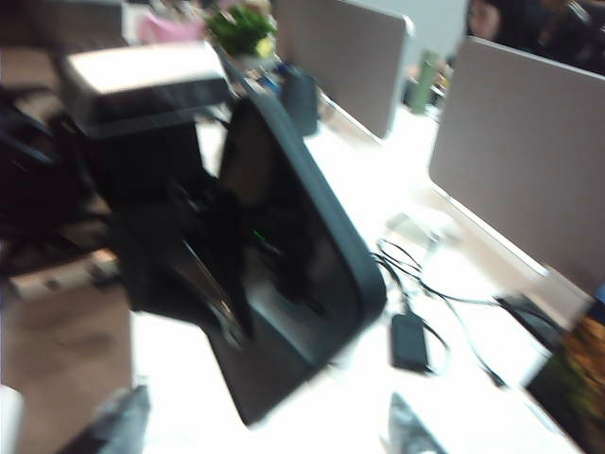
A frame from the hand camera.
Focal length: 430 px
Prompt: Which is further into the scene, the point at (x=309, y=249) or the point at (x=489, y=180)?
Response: the point at (x=489, y=180)

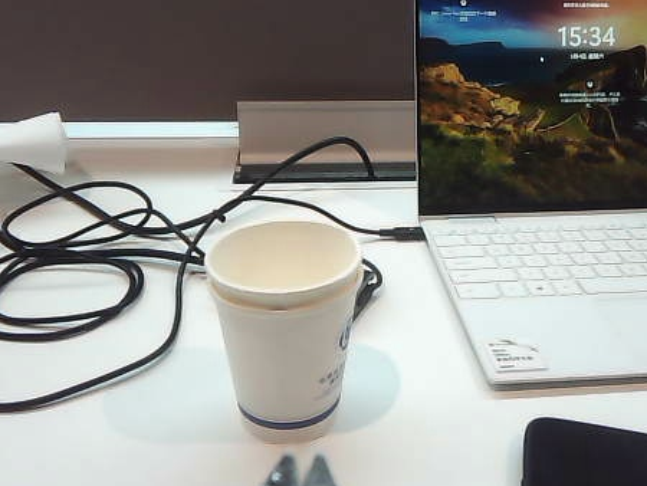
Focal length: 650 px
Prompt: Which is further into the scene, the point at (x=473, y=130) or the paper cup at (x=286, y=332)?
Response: the point at (x=473, y=130)

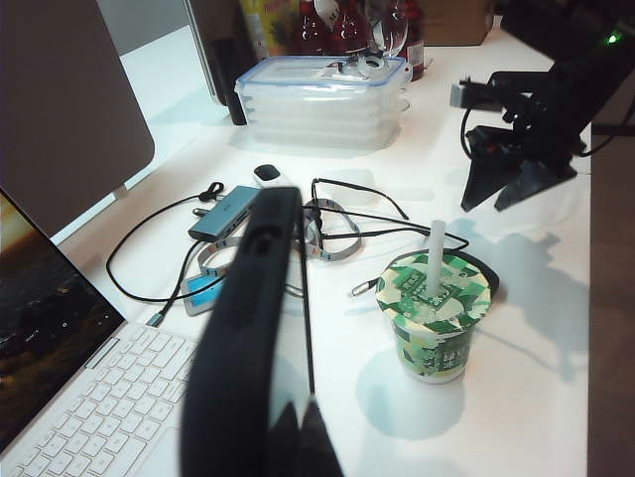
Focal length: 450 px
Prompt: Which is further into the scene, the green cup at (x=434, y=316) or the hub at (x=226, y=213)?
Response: the hub

